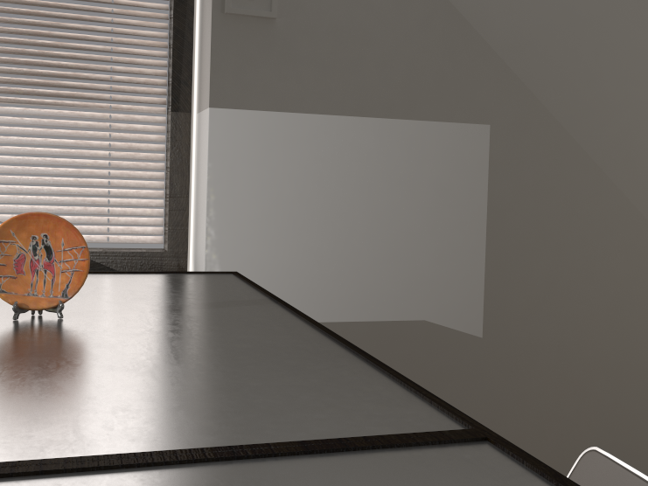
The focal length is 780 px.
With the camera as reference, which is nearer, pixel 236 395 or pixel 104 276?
pixel 236 395

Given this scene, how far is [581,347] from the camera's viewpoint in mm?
3222

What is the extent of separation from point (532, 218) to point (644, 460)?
1221 mm

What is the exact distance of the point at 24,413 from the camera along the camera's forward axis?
0.87m

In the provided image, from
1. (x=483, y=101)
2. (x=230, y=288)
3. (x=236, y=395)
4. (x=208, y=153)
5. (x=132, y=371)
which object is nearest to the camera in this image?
(x=236, y=395)

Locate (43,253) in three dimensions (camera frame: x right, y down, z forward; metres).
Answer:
(-0.52, 0.02, 1.45)

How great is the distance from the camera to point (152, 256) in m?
2.93

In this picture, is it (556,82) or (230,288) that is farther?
(556,82)

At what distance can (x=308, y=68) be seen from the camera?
2.78 m

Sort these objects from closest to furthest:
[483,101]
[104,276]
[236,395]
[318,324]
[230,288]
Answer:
[236,395] < [318,324] < [230,288] < [104,276] < [483,101]

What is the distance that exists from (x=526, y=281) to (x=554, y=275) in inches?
5.4

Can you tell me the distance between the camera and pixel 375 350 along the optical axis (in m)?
2.95

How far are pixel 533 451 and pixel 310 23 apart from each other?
6.33 ft

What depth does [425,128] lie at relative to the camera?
2929mm

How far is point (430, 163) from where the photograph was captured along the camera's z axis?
2948 mm

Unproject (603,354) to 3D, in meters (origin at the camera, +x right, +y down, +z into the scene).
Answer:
(1.18, 0.47, 3.26)

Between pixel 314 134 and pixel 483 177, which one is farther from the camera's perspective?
pixel 483 177

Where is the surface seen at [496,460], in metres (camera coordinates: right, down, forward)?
(0.17, 0.21, 0.76)

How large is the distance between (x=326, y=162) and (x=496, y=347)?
1025 mm

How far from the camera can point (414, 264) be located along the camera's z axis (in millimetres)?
2964

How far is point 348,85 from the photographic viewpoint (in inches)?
111

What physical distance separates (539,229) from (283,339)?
204 centimetres

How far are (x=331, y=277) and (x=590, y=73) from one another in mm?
1359
